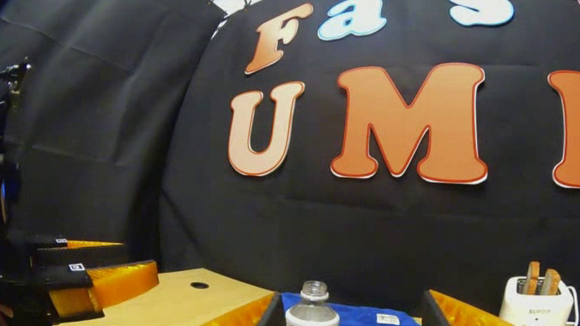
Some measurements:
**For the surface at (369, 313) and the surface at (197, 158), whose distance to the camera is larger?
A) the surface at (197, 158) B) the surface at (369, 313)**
A) the surface at (197, 158)

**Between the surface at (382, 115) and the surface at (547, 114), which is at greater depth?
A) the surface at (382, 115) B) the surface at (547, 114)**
A) the surface at (382, 115)

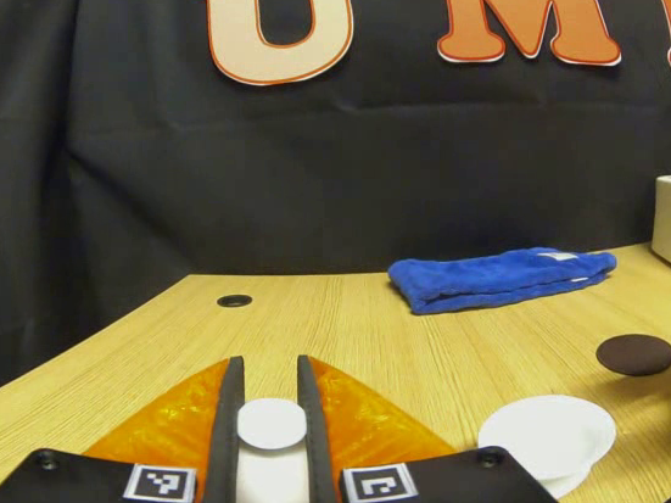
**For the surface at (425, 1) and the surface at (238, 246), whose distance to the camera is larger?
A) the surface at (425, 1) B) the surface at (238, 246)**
B) the surface at (238, 246)

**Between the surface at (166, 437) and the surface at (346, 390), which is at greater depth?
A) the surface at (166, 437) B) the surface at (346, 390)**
B) the surface at (346, 390)

